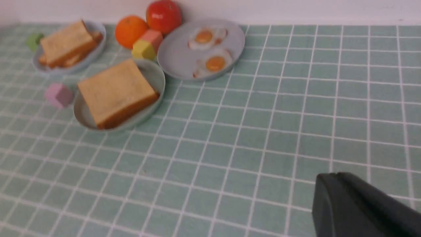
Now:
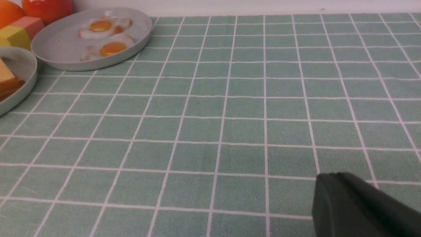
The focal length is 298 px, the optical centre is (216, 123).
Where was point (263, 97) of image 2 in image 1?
[333, 116]
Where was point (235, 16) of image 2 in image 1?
[316, 26]
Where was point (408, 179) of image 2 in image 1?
out of view
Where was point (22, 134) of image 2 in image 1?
[163, 134]
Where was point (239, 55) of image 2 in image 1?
[316, 72]
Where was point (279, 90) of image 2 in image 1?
[347, 110]
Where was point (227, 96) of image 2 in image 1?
[303, 113]
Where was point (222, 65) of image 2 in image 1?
[301, 81]
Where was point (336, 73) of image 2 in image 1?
[399, 96]
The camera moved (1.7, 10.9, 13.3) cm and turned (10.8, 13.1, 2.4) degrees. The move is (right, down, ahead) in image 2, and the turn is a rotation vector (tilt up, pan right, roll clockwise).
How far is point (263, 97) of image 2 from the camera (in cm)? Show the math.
Same point in image 1: (333, 116)
Lens distortion: small
With the camera's turn undone = (333, 116) rotated by (-10.8, -13.1, -2.4) degrees = (261, 168)
Parallax in y = 168 - 97 = 71 px
Pixels from centre = 168 - 123 = 45 px
Depth = (focal length * move down - pixels from centre * move ahead) / parallax = (298 * 10.9 - 45 * 13.3) / 71 = (3248.2 - 598.5) / 71 = 2649.7 / 71 = 37.3 cm
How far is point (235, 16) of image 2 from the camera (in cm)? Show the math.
Same point in image 1: (316, 26)
Lens distortion: small
With the camera's turn undone = (316, 26) rotated by (-10.8, -13.1, -2.4) degrees = (239, 86)
Parallax in y = 86 - 16 = 70 px
Pixels from centre = 86 - 123 = -37 px
Depth = (focal length * move down - pixels from centre * move ahead) / parallax = (298 * 10.9 - (-37) * 13.3) / 70 = (3248.2 - (-492.1)) / 70 = 3740.3 / 70 = 53.4 cm
